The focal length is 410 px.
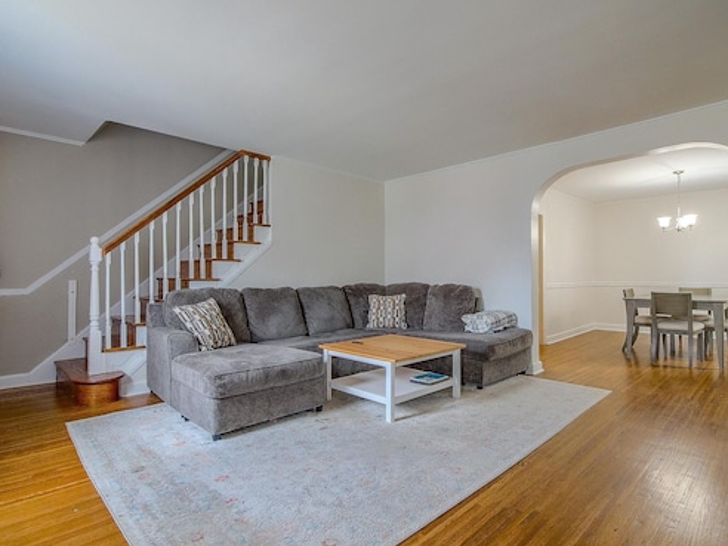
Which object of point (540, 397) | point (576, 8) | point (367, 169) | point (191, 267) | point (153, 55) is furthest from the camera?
point (367, 169)

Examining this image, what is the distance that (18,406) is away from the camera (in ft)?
11.6

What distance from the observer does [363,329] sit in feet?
16.3

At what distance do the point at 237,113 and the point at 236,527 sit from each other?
3175mm

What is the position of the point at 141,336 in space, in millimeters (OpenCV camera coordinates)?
(-2102, 612, 3958)

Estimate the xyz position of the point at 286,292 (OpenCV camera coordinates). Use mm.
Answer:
(-855, 224, 4612)

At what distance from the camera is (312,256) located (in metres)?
5.31

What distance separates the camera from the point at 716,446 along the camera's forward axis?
8.21 feet

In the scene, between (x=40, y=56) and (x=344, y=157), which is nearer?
(x=40, y=56)

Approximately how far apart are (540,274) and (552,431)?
3.83 meters

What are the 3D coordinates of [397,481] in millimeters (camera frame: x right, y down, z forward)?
(176, 1094, 2114)

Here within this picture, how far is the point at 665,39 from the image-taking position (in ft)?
7.97

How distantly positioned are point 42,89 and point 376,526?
3817 millimetres

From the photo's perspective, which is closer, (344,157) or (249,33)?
(249,33)

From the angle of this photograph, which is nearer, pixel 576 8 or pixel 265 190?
pixel 576 8

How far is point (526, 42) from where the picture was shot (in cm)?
248

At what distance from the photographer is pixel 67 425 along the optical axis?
9.95 feet

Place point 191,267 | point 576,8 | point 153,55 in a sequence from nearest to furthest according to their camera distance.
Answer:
point 576,8 < point 153,55 < point 191,267

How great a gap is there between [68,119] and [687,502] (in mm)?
5295

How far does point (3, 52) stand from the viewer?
8.94 ft

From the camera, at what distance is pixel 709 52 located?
2.57 meters

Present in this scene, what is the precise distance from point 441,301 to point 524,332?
1.02 m

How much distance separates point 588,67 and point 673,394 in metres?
2.92
